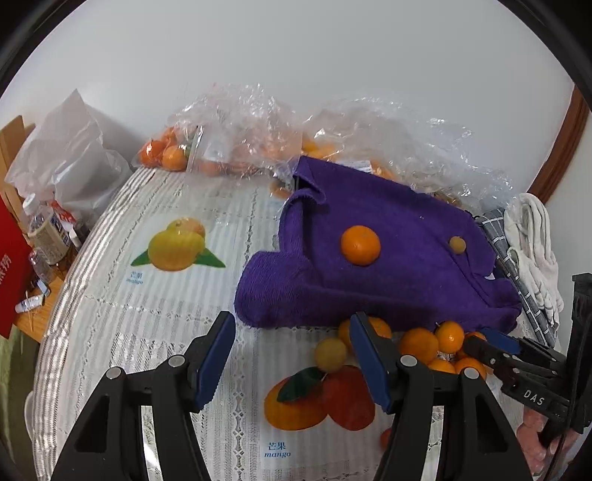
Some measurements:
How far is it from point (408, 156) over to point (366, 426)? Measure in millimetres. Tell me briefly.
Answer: About 377 mm apart.
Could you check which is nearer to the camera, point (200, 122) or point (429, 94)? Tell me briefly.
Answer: Closer: point (200, 122)
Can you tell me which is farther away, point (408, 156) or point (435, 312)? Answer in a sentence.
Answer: Point (408, 156) sits farther back.
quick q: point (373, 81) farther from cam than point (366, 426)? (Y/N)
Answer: Y.
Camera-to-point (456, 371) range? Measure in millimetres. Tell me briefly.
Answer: Roughly 138 mm from the viewpoint.
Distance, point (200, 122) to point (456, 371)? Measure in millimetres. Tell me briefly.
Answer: Approximately 383 mm.
